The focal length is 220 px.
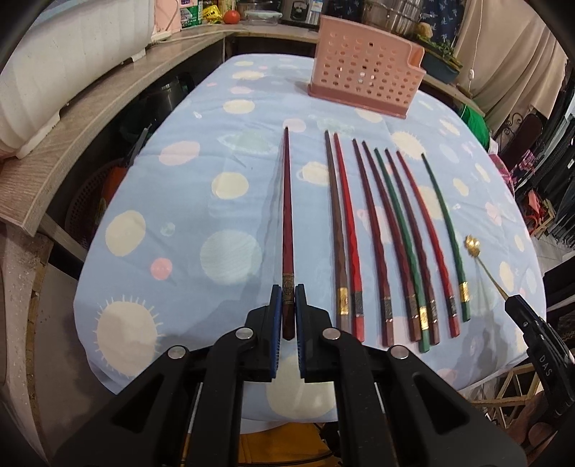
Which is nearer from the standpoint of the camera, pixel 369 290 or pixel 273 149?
pixel 369 290

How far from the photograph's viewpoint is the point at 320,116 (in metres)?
0.28

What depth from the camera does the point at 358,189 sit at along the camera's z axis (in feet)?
0.71

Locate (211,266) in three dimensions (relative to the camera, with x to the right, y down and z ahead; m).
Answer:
(-0.058, 0.025, 0.159)

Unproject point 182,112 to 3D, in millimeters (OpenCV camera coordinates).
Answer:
(-152, -172, 257)

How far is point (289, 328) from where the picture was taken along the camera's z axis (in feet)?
0.38

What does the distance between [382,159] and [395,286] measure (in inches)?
6.41

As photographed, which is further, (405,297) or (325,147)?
(325,147)

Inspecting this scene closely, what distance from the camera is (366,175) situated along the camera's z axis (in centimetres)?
22.6

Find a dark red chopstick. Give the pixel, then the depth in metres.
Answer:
[287,216], 0.179 metres

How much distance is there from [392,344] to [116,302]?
21.9cm

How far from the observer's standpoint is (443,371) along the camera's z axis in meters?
0.13

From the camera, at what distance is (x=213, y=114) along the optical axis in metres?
0.26

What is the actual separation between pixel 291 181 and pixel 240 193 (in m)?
0.05

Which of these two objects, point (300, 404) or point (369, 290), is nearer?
point (300, 404)

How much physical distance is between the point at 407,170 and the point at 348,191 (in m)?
0.10

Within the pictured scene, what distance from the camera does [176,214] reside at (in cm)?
17.7

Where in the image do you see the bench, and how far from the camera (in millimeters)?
(180,201), 184 millimeters

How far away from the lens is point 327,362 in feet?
0.21
